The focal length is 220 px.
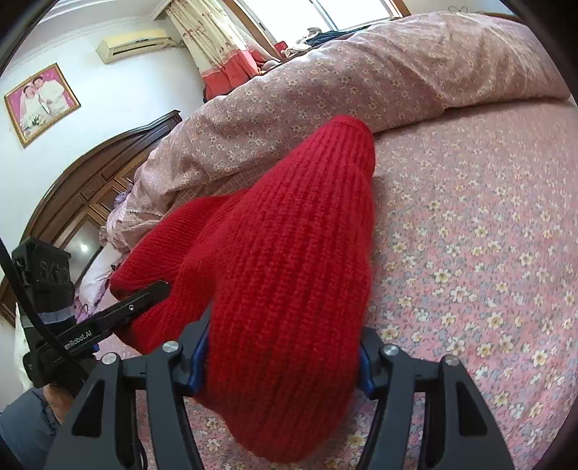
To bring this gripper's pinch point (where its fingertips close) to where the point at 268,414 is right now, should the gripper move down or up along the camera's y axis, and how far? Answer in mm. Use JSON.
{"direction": "down", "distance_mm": 23}

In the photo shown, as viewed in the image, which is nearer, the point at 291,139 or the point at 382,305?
the point at 382,305

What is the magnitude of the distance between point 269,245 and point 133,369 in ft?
0.243

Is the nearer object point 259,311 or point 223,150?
point 259,311

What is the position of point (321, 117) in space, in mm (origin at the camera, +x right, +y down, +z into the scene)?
(58, -177, 262)

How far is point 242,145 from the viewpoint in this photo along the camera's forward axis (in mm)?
310

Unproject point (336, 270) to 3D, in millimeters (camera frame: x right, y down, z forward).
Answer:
(21, 8, 81)

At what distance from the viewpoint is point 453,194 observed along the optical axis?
14.5 centimetres

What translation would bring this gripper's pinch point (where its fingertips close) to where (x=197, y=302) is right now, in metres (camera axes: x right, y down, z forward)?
(-0.056, 0.000, 0.009)

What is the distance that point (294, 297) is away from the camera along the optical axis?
0.074 metres

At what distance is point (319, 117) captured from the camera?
0.263 m

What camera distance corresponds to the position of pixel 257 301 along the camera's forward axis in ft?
0.245

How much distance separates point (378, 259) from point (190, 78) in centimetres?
264.9

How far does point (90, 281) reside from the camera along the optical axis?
0.679 metres

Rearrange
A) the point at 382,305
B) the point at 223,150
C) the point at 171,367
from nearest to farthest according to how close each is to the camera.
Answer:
the point at 171,367 → the point at 382,305 → the point at 223,150

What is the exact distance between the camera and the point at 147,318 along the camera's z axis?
14.1 centimetres

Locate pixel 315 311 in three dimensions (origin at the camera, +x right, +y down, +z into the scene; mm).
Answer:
(12, 22, 72)

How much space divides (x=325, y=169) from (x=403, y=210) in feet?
0.336

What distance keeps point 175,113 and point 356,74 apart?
2005 millimetres

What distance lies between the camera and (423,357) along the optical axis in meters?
0.093

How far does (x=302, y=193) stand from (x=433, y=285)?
4.09 inches

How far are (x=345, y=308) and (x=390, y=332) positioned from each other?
67 millimetres

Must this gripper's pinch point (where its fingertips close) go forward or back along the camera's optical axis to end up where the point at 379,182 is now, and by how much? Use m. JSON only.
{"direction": "forward", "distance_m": 0.082}

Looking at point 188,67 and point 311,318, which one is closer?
point 311,318

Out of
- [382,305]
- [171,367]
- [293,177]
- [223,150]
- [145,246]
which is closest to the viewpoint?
[171,367]

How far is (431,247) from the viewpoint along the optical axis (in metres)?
0.134

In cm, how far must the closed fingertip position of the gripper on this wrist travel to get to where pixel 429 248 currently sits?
11.4
